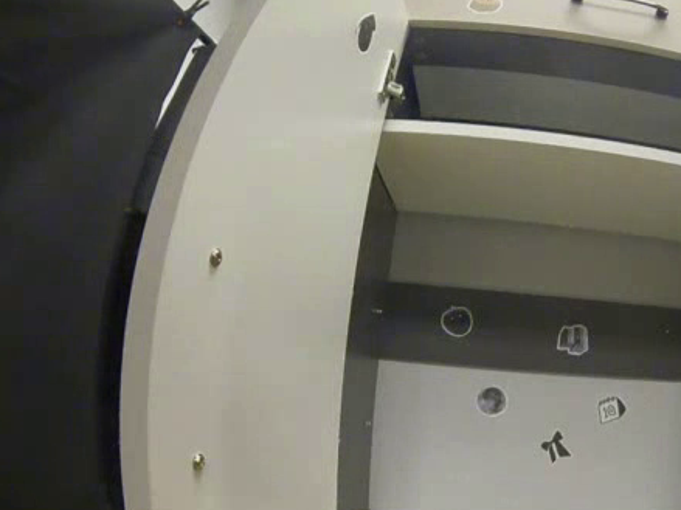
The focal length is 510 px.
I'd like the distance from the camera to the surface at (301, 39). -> 252 mm
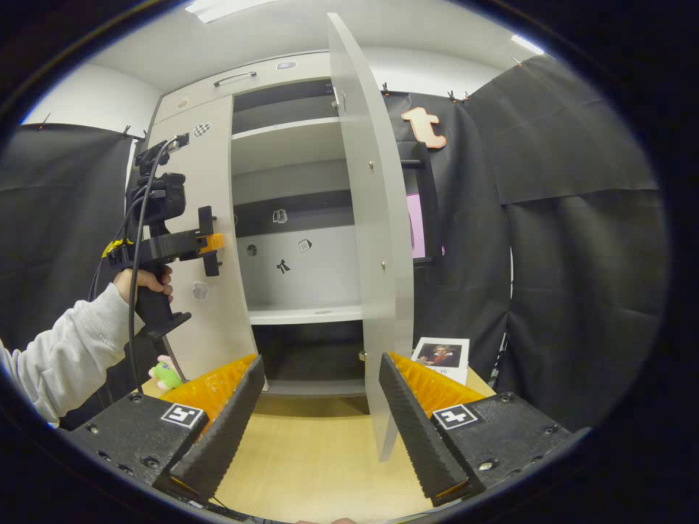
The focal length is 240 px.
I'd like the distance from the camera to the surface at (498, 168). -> 834 mm
